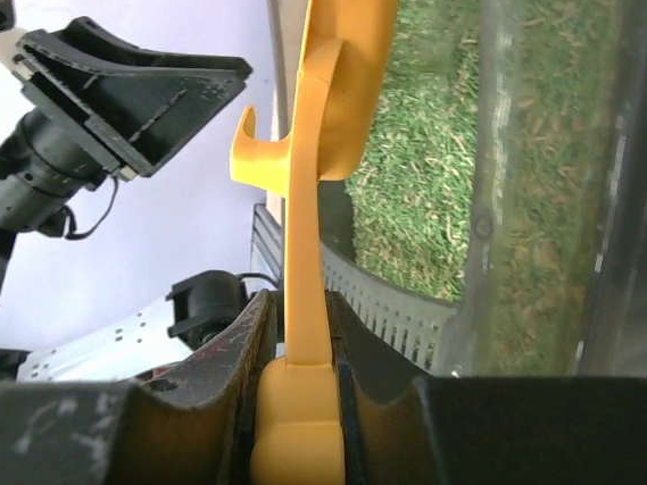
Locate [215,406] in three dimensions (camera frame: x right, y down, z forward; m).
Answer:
(-0.015, 0.022, 0.060)

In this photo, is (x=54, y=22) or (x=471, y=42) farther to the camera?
(x=54, y=22)

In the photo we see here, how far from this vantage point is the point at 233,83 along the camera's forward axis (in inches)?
10.91

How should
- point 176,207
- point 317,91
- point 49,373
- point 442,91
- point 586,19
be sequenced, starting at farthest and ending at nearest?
point 176,207, point 49,373, point 442,91, point 317,91, point 586,19

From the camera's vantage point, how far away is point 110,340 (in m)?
0.482

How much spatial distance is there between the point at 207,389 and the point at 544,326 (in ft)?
0.323

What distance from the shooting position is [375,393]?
6.8 cm

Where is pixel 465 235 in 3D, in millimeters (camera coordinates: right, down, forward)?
(77, -4, 242)

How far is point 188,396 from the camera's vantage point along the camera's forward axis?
6.5cm

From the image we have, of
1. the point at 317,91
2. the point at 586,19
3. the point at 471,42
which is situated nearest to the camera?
the point at 586,19

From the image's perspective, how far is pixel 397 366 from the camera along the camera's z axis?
8.4 cm

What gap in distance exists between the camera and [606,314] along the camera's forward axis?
0.123 metres

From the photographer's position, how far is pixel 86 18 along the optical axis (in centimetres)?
30.1

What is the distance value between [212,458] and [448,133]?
237 millimetres

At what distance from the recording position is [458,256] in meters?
0.251

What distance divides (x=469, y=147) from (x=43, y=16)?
636 millimetres

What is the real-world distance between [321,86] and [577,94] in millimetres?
71

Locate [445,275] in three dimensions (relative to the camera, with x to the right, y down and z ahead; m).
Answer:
(0.070, 0.019, 0.258)

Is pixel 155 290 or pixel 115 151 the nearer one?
pixel 115 151

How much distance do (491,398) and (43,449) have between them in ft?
0.108

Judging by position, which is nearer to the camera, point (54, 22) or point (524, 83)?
point (524, 83)

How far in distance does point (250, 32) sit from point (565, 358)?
69.0 cm

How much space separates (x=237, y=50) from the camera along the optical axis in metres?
0.688
